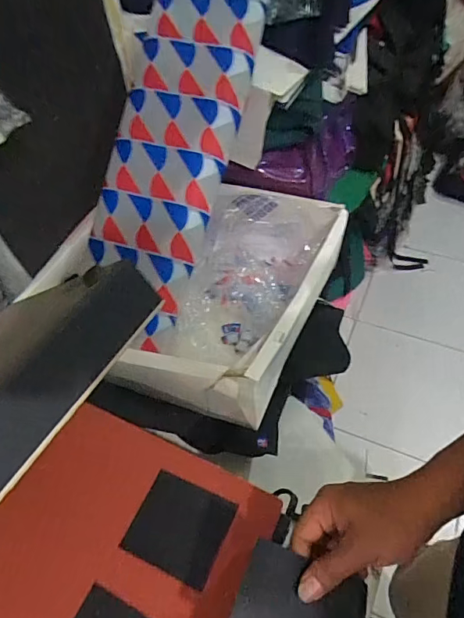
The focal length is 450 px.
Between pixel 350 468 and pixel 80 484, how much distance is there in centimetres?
50.6

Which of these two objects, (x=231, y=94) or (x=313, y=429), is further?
(x=313, y=429)

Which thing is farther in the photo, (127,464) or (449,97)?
(449,97)

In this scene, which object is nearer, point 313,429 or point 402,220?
point 313,429

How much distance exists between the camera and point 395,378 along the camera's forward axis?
1.388 meters

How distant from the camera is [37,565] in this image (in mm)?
450

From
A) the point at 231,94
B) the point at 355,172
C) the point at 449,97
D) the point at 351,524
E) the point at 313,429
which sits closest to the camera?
the point at 351,524

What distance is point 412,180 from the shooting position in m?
1.586

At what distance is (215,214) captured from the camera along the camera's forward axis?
2.534 feet

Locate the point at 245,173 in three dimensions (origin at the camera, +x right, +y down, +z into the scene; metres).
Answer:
(0.025, -0.251, 0.830)

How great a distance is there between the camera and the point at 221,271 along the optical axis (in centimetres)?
79.6

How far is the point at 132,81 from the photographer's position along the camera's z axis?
724mm

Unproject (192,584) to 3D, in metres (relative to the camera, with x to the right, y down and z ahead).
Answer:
(-0.039, 0.276, 0.447)

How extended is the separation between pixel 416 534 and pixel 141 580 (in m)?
0.272

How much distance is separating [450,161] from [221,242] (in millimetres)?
1681

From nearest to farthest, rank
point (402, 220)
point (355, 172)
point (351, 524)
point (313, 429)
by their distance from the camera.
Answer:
point (351, 524)
point (313, 429)
point (355, 172)
point (402, 220)

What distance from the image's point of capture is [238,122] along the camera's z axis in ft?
2.333

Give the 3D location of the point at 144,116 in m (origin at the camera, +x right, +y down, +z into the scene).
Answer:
(-0.132, -0.293, 0.681)

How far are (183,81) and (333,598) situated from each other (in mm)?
667

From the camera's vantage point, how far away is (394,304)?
1.600 metres

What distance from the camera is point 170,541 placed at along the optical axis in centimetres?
47.1

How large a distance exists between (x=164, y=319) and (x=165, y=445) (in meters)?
0.204

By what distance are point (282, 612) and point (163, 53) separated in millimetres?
733
